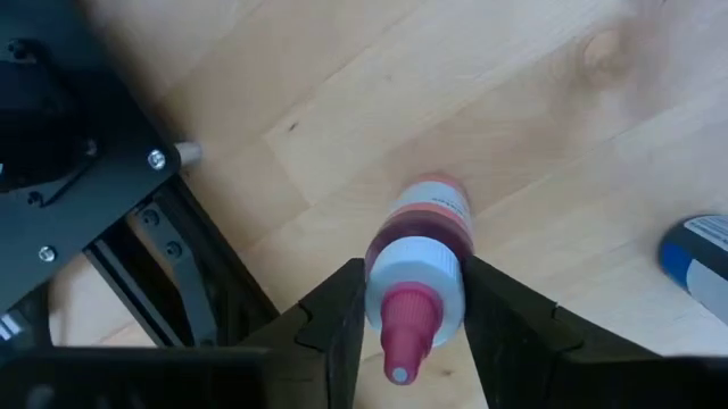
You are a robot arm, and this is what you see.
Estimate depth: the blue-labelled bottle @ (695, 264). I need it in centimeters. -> Approx. 14.9 centimeters.
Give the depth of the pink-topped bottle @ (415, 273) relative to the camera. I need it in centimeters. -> Approx. 9.1 centimeters.
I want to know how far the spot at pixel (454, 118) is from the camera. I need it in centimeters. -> Approx. 17.8 centimeters.
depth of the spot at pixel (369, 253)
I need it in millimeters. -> Approx. 108 millimeters.
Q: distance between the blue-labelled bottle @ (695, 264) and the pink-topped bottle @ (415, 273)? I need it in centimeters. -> Approx. 13.5 centimeters.
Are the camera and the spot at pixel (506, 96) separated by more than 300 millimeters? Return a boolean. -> False
